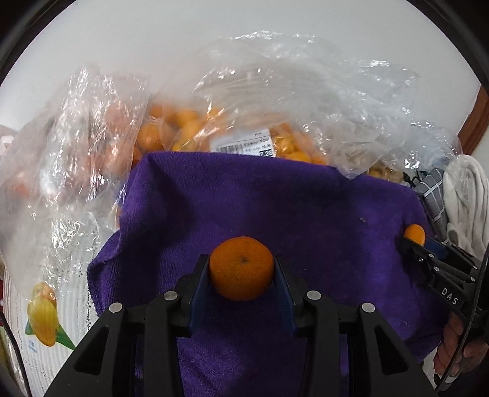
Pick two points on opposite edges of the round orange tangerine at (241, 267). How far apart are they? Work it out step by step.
Actual size ≈ 3.9 cm
Opposite edges: (241, 236), (241, 301)
Size in pixels = 301 - 236 = 65 px
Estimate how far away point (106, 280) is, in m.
0.08
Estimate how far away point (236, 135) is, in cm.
15.9
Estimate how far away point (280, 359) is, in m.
0.10
